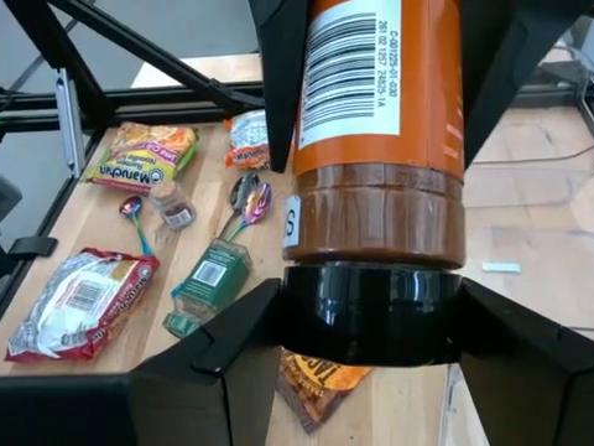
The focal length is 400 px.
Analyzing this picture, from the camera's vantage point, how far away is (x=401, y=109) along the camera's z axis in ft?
0.290

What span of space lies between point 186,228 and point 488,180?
0.387 meters

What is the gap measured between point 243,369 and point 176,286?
0.393 meters

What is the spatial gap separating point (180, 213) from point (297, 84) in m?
0.423

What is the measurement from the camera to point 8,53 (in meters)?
2.630

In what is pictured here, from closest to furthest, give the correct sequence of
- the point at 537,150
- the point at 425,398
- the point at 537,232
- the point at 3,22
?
the point at 425,398, the point at 537,232, the point at 537,150, the point at 3,22

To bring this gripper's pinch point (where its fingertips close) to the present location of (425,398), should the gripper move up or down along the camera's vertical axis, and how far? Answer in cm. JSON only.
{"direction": "down", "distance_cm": 14.0}

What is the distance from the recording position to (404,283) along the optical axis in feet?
0.274

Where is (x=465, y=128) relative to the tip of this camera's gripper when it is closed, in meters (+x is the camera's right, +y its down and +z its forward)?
(0.029, -0.046, 0.000)

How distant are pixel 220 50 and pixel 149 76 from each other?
1827 mm

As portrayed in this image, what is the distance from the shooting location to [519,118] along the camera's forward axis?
1.790 ft

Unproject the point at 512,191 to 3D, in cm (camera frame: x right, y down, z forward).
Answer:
(26.6, -3.9, 47.3)

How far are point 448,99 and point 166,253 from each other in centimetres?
45.4

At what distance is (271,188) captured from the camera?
52.9cm

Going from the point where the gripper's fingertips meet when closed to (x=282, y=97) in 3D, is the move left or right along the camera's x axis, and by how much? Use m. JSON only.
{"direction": "left", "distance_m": 0.022}

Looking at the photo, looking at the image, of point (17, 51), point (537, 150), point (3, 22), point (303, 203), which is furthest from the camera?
point (3, 22)

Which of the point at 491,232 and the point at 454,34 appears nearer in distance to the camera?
the point at 454,34

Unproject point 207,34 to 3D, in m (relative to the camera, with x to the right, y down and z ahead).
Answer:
(-0.554, -1.174, 2.530)

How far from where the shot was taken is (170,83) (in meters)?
0.702

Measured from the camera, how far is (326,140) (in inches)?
3.66

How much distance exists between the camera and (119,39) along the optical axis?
54.2 cm

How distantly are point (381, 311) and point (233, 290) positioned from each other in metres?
0.361

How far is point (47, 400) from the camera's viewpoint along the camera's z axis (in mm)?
37

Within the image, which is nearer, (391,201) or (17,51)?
(391,201)

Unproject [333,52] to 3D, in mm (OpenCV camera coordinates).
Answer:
(9, -41, 95)

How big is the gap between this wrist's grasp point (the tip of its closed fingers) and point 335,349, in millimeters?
27

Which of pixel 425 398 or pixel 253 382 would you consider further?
pixel 425 398
